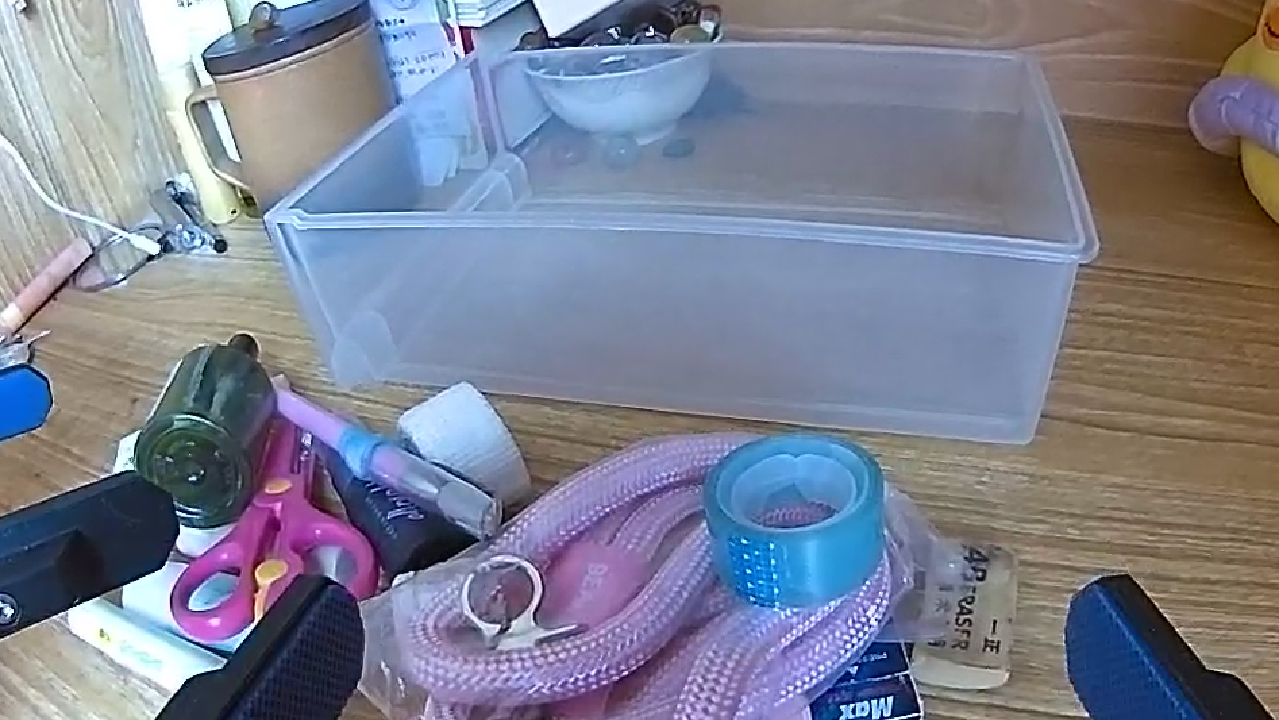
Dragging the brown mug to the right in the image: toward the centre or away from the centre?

toward the centre

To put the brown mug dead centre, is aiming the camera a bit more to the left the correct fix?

yes

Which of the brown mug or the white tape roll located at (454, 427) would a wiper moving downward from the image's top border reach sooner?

the brown mug

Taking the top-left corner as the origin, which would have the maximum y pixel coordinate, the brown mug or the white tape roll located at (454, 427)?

the white tape roll

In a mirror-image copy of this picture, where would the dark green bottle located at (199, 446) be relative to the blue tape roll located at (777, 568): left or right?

right

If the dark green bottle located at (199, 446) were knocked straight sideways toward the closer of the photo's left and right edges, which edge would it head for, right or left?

left

